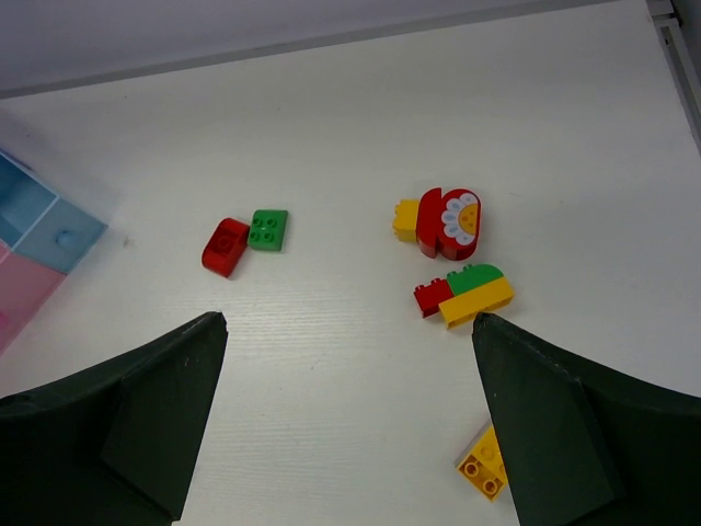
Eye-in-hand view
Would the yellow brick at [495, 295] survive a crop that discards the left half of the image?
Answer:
yes
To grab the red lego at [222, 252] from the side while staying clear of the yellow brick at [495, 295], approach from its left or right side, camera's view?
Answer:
left
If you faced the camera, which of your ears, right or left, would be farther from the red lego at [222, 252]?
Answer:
left
